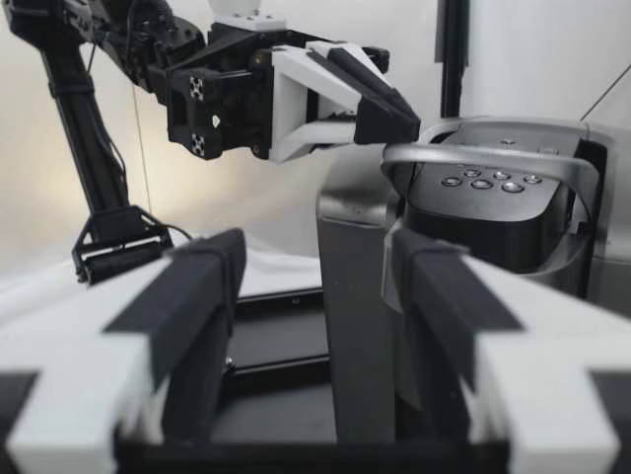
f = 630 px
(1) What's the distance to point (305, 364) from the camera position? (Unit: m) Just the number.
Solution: 0.691
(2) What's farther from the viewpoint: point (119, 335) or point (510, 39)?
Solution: point (510, 39)
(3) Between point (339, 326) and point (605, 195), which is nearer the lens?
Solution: point (605, 195)
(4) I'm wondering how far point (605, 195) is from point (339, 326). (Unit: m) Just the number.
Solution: 0.194
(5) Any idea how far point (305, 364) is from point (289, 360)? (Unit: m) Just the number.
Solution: 0.019
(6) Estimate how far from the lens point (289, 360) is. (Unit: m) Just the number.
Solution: 0.697
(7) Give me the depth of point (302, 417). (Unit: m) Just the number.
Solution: 0.632
